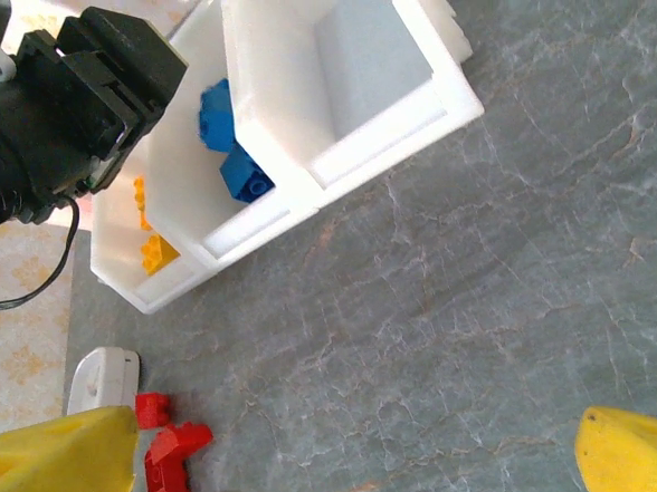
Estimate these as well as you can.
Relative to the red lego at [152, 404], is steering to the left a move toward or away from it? toward
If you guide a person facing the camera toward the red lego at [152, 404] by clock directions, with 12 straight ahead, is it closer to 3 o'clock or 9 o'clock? 3 o'clock
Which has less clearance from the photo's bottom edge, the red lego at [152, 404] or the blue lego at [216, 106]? the red lego
